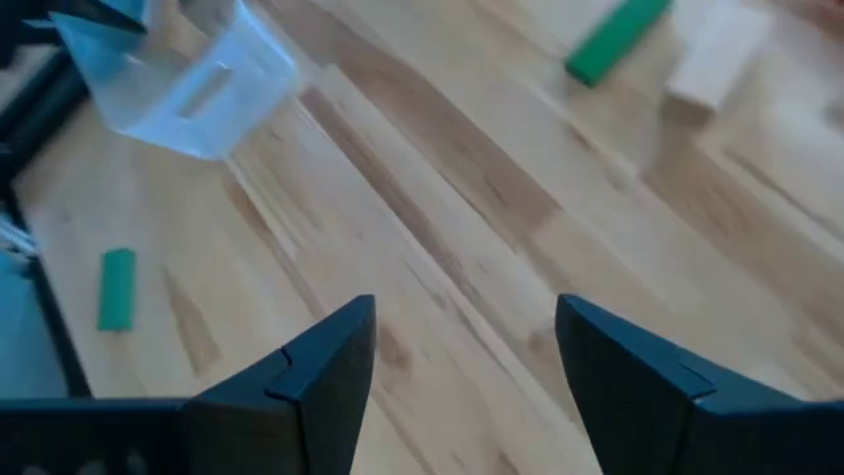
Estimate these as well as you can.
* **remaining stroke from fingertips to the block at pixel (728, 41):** 0.169 metres.
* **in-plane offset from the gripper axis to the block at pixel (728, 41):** Right: 0.159 metres, up: 0.076 metres.
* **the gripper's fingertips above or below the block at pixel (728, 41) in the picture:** Below.
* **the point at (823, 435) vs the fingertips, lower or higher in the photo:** Lower.
